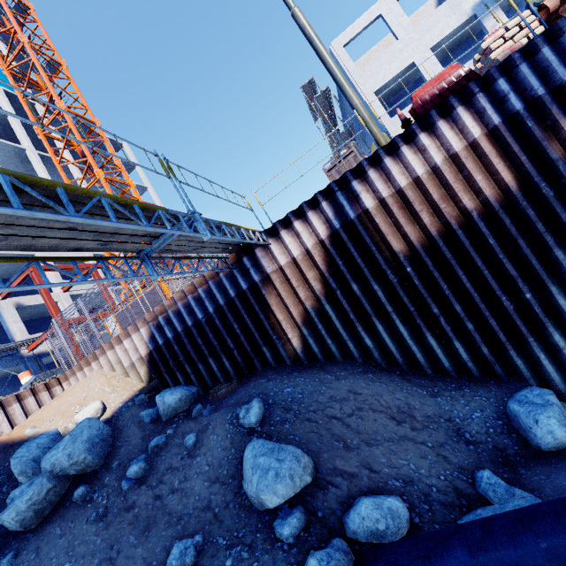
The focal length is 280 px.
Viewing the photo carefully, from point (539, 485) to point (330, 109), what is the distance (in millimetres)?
31107

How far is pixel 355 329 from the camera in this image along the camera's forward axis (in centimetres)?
842

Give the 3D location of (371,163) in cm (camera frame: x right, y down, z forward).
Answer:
(248, -335, 791)

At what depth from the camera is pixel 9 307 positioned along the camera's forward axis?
19000mm

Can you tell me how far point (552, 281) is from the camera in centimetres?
690

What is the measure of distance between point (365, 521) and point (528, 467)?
344 cm

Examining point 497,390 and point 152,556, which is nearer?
point 152,556

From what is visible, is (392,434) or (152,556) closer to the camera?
(152,556)

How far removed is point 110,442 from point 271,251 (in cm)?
721

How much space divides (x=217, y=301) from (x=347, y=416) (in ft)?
17.7

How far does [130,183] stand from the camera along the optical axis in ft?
61.8

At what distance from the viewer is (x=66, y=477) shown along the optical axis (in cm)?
716

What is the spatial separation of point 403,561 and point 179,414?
6.54m

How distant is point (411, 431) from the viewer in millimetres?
6340

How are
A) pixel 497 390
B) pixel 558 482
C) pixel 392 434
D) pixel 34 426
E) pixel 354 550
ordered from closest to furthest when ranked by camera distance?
pixel 354 550, pixel 558 482, pixel 392 434, pixel 497 390, pixel 34 426

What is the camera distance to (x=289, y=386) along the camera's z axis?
26.2 feet

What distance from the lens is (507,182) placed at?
6.96 m

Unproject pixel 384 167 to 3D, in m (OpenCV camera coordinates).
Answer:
(2.79, -3.17, 7.79)

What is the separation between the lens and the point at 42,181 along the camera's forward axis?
110 inches

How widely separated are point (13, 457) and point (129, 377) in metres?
3.72

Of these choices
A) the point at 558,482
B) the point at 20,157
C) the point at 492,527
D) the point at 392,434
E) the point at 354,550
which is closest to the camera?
the point at 492,527

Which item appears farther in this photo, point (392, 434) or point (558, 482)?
point (392, 434)

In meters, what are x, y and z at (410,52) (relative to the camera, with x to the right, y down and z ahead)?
(8.38, -15.10, 18.55)
